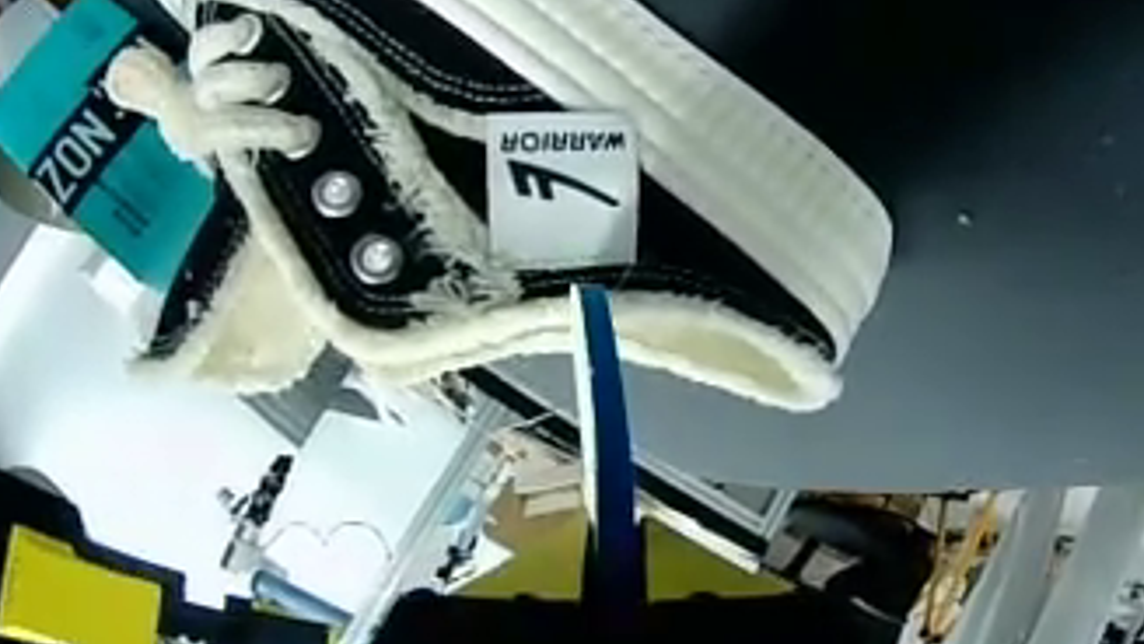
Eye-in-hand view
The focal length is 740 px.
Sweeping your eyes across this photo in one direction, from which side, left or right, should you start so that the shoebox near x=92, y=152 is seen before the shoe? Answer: Left
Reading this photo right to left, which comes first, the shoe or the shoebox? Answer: The shoe
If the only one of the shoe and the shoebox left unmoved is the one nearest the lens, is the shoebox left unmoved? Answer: No
